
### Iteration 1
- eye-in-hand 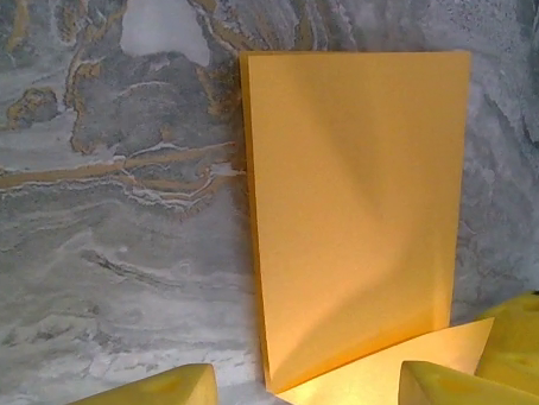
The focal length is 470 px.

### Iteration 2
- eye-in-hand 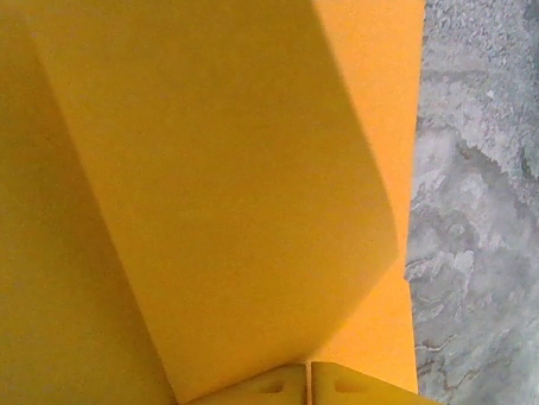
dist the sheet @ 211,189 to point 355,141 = 3.1 centimetres.
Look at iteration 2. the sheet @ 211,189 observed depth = 6.6 centimetres.
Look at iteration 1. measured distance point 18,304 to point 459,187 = 15.8 centimetres.
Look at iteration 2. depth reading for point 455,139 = 10.9 centimetres.
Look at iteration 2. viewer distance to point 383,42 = 8.3 centimetres.
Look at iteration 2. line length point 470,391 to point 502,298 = 3.6 centimetres.
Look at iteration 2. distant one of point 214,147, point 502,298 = Point 502,298.
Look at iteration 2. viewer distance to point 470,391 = 16.4 centimetres.
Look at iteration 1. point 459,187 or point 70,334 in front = Point 70,334.
